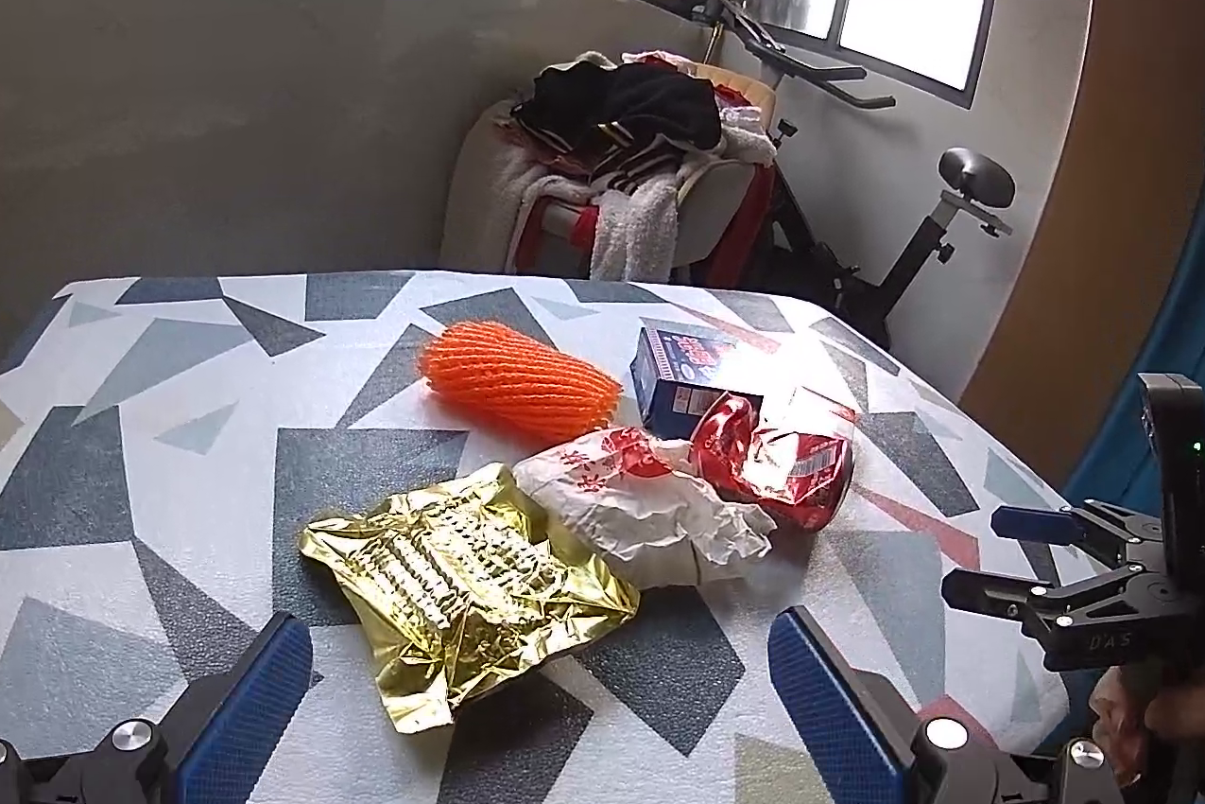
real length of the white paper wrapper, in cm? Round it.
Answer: 11 centimeters.
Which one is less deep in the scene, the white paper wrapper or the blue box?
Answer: The nearer one is the white paper wrapper.
